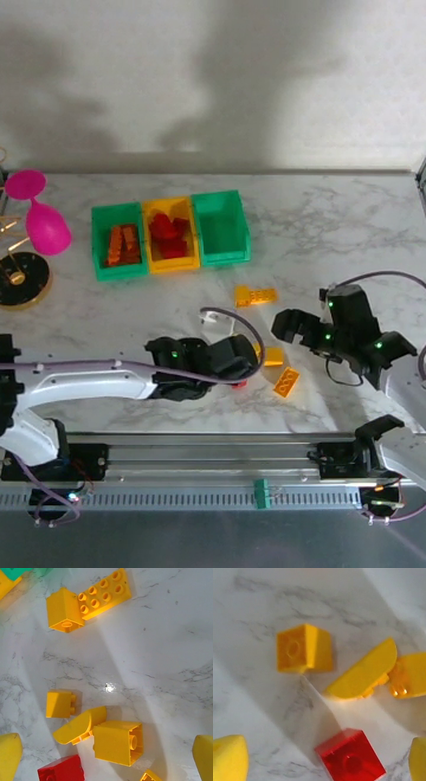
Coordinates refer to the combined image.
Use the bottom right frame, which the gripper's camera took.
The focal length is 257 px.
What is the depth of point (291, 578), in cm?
22.0
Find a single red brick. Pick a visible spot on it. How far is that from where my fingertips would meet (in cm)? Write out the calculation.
Where the fingertips would meet: pixel (329, 749), depth ≈ 9.5 cm
Single red brick: pixel (349, 762), depth ≈ 16.1 cm
Ahead = object depth − fingertip depth = 16.1 − 9.5 = 6.6 cm
Right of the fingertips ≈ 1.4 cm
Down from the fingertips ≈ 2.9 cm
Straight-line distance = √(ahead² + right² + down²) = √(6.6² + 1.4² + 2.9²) = 7.3 cm
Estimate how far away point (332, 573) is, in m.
0.227
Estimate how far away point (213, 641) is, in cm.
19.9
